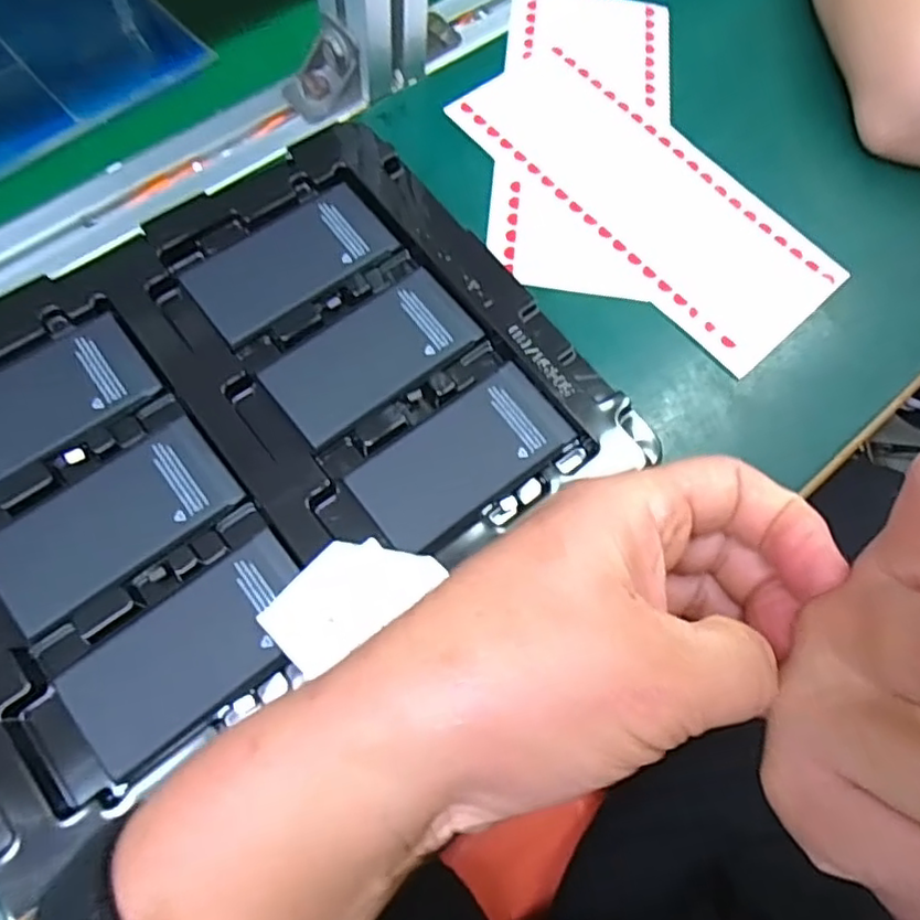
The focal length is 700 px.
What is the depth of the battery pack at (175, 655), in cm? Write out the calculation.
Edge pixels: (78, 729), (296, 570)
True span ≈ 9.6 cm
Span in the image = sqrt((296 - 78)^2 + (729 - 570)^2) = 270 px
Distance = focal length * true span / span in the image = 700 * 9.6 / 270 = 24.9 cm
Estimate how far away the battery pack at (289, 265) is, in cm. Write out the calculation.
Edge pixels: (204, 313), (374, 213)
True span ≈ 8.7 cm
Span in the image = sqrt((374 - 204)^2 + (313 - 213)^2) = 197 px
Distance = focal length * true span / span in the image = 700 * 8.7 / 197 = 30.9 cm
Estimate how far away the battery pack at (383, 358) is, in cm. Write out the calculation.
Edge pixels: (284, 412), (452, 298)
True span ≈ 8.7 cm
Span in the image = sqrt((452 - 284)^2 + (412 - 298)^2) = 203 px
Distance = focal length * true span / span in the image = 700 * 8.7 / 203 = 30.0 cm
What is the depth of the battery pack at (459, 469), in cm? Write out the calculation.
Edge pixels: (376, 524), (546, 400)
True span ≈ 8.5 cm
Span in the image = sqrt((546 - 376)^2 + (524 - 400)^2) = 210 px
Distance = focal length * true span / span in the image = 700 * 8.5 / 210 = 28.3 cm
